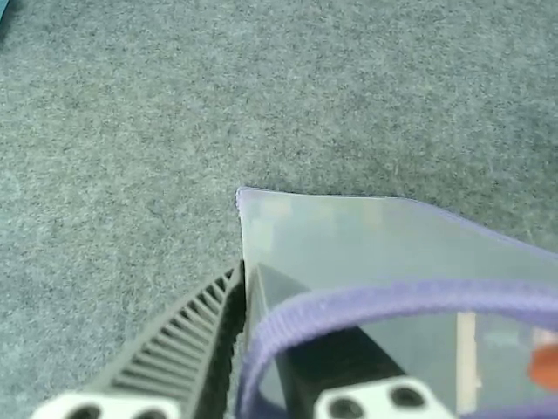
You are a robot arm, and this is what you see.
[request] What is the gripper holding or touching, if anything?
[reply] The gripper's fingers are at the edge of a see-through pouch.
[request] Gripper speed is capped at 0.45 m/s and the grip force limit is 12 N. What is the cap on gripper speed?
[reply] The gripper speed is capped at 0.45 m/s.
[request] Work out how far the pouch at [349, 236] is from the camera's viewpoint. Tell me briefly.
[reply] Estimated at 27 centimeters.
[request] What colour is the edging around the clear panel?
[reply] The edging is light purple.
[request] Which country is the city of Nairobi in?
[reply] Nairobi is in Kenya.
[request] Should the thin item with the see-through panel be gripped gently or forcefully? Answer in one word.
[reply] Gently
